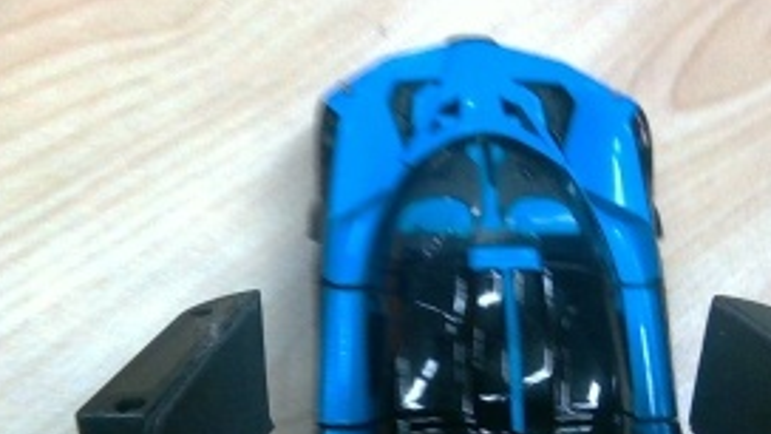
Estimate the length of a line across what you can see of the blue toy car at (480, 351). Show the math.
Actual size ≈ 5.2 cm
Endpoints: (322, 363), (667, 339)
Size in the image = √((667 − 322)² + (363 − 339)²) = 346 px
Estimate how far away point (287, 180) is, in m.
0.144
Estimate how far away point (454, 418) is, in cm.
8.3
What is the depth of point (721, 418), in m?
0.090
